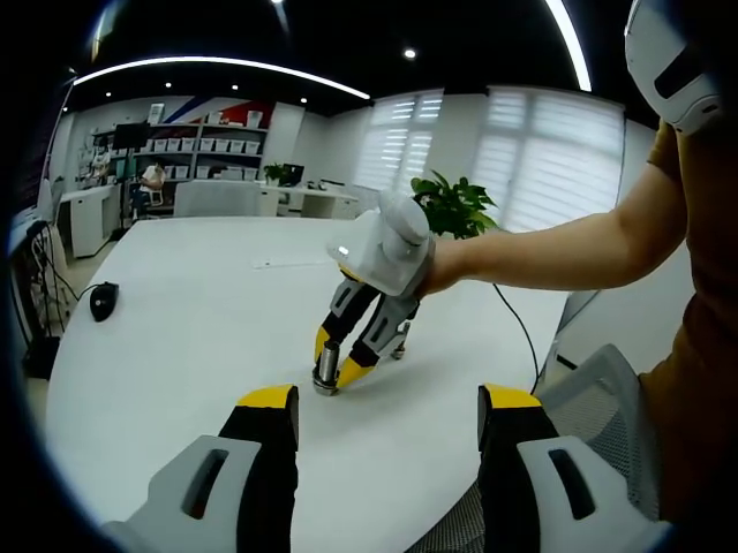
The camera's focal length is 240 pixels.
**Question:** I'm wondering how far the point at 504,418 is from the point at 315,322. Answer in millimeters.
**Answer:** 354 mm.

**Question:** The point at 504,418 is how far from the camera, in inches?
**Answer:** 2.9 in.

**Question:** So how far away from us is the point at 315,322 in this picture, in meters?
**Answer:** 0.391 m.

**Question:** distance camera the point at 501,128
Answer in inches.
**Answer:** 79.4 in.

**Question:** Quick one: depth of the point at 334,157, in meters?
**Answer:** 4.356 m.

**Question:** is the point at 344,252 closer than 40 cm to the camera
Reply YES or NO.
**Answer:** YES.

